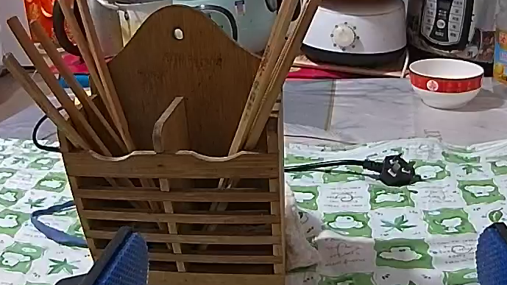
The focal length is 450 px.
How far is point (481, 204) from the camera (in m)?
0.41
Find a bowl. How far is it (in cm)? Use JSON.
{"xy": [444, 83], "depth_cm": 65.8}
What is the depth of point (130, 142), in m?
0.31
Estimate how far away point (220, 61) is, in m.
0.31
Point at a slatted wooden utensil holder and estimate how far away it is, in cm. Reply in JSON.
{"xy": [199, 249], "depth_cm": 29.1}
